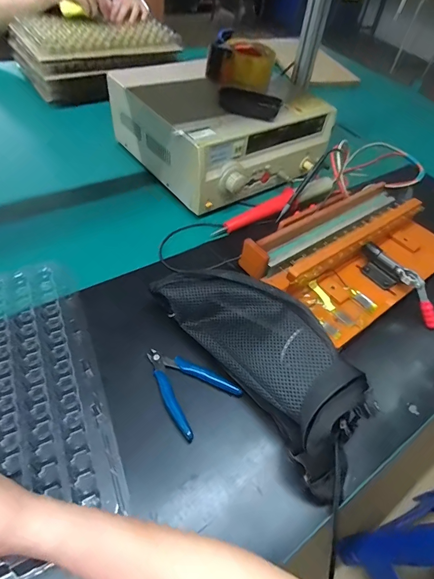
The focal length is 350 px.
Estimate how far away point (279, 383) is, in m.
0.379
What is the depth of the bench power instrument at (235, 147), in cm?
71.0
